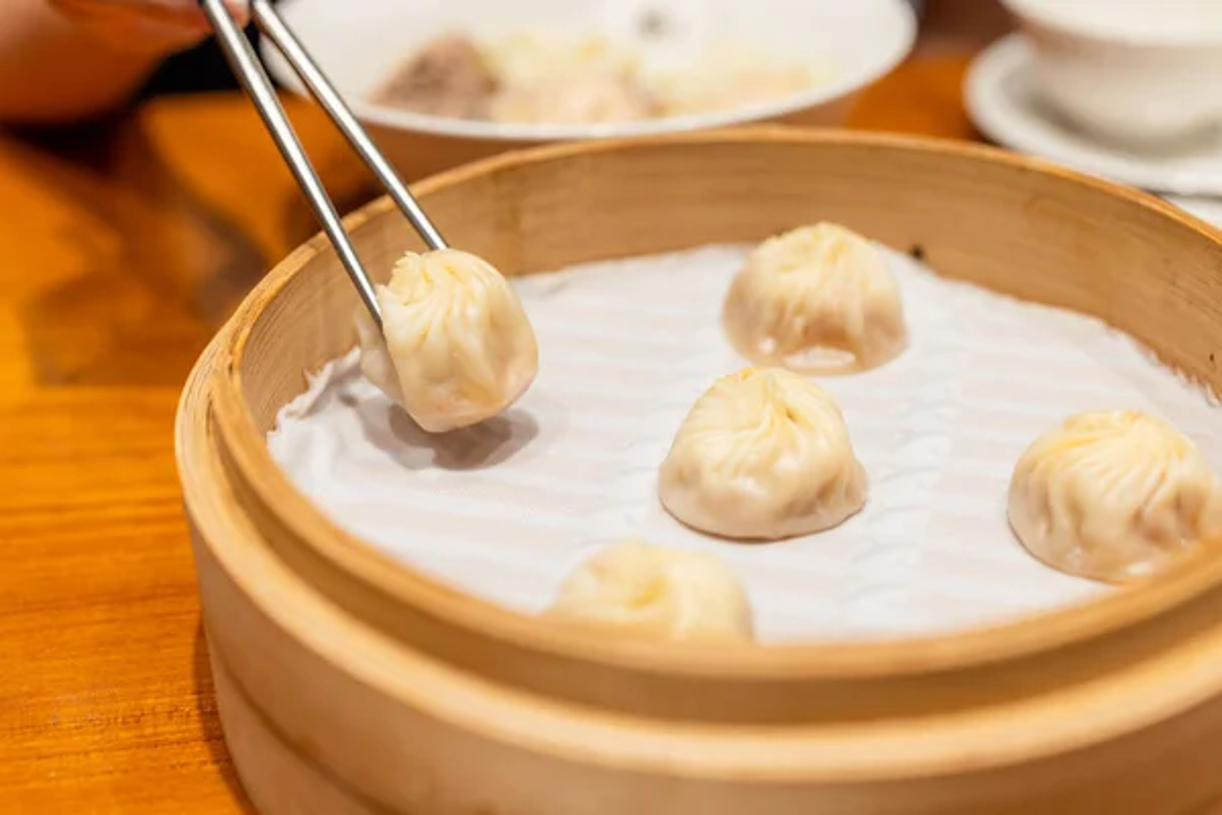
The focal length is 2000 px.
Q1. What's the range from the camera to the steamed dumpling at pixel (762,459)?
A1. ~44.8 cm.

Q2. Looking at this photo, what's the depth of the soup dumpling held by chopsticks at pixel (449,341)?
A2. ~45.1 cm.

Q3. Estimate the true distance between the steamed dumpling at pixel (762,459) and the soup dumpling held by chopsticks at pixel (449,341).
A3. ~7.5 cm.

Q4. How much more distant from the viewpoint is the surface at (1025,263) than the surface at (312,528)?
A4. ~15.2 cm.

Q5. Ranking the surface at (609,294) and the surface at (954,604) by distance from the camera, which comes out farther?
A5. The surface at (609,294).

